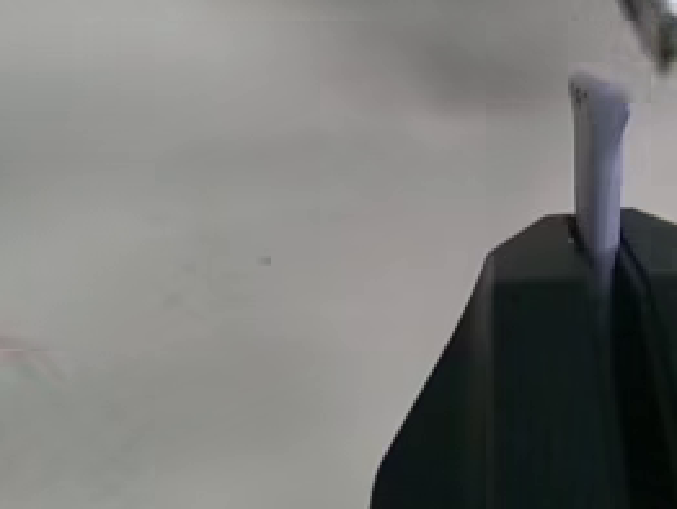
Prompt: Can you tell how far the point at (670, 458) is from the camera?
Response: about 0.064 meters

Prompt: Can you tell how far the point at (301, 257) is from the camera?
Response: about 0.181 meters

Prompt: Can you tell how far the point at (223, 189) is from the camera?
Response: about 0.180 meters

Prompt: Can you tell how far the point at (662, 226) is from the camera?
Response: about 0.086 meters

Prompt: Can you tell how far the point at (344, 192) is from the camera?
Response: about 0.188 meters

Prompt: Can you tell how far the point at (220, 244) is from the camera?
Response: about 0.177 meters

